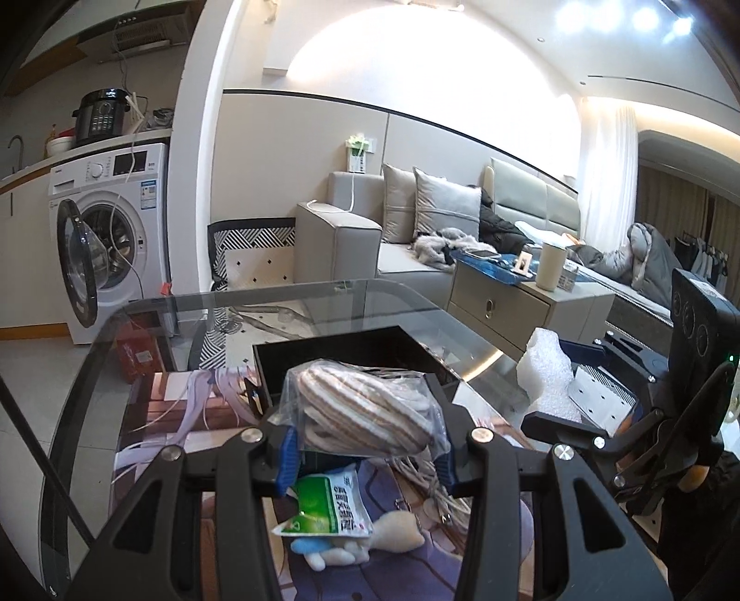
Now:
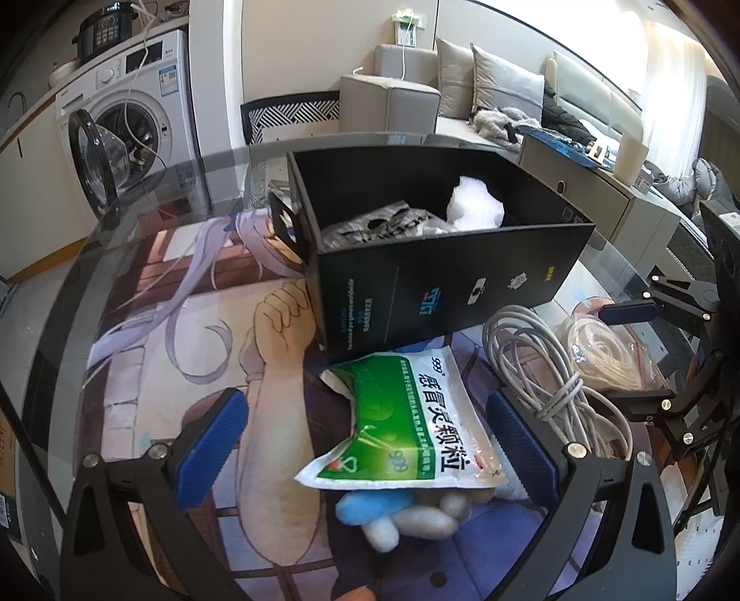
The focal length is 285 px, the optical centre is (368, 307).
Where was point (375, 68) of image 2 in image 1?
[328, 195]
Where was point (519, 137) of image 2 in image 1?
[454, 260]
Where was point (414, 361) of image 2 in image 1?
[332, 479]
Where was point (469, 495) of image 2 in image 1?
[358, 541]
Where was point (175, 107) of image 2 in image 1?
[152, 223]
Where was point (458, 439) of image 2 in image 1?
[351, 516]
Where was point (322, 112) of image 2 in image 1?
[279, 238]
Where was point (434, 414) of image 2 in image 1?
[339, 505]
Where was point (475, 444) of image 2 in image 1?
[361, 519]
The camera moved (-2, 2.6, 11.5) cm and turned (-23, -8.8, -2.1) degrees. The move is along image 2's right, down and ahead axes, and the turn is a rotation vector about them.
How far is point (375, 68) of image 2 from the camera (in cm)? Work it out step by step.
Same point in image 1: (328, 195)
Lens distortion: too large to triangulate
Estimated depth ≈ 111.3 cm
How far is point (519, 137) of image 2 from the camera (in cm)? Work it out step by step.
Same point in image 1: (454, 260)
Lens distortion: too large to triangulate
Estimated depth ≈ 88.7 cm
